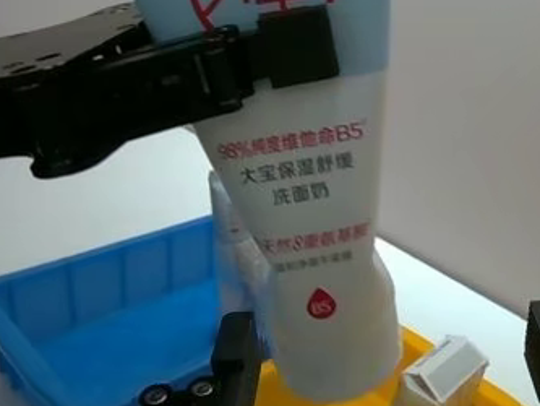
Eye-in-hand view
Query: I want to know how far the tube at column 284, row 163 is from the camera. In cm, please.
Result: It's 15.5 cm away.
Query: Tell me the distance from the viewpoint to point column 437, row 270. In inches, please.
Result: The camera is 28.0 in from point column 437, row 270.
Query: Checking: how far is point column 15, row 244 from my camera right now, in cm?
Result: Its depth is about 68.8 cm.
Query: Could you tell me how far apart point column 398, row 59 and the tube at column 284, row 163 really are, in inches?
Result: Looks like 22.2 in.
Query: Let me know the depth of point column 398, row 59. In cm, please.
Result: Depth: 68.2 cm.
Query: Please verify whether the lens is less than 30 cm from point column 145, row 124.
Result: yes
